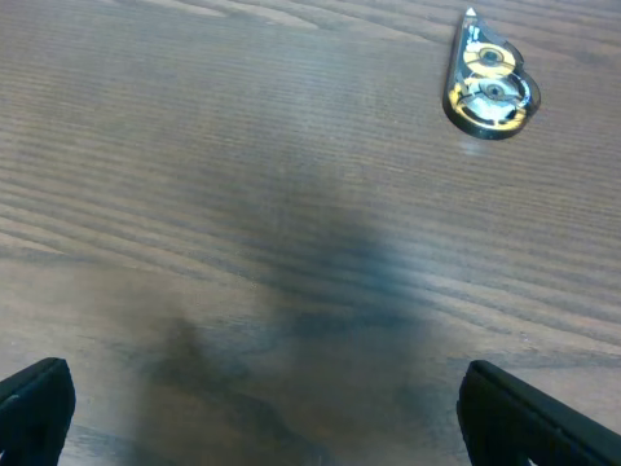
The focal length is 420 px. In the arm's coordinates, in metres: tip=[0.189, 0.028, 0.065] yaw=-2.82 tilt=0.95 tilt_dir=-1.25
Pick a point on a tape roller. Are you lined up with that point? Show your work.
Tape roller: pixel (490, 99)
Spot straight below the gripper: (259, 414)
Gap right in the picture ≈ 0.122 m
Gap up in the picture ≈ 0.155 m
Picture right, in the arm's axes = (cos(yaw), sin(yaw)) = (cos(-2.82), sin(-2.82)) = (-0.949, -0.316)
Picture up, in the arm's axes = (-sin(yaw), cos(yaw)) = (0.316, -0.949)
Move = gap right · picture right + gap up · picture up = 0.122 · (-0.949, -0.316) + 0.155 · (0.316, -0.949) = (-0.067, -0.186) m
New position = tip + move = (0.189, 0.028) + (-0.067, -0.186) = (0.122, -0.158) m
Length of the move = √((-0.067)² + (-0.186)²) = 0.198 m
Lined up (within 0.02 m)? 0.198 ≥ 0.02, so no
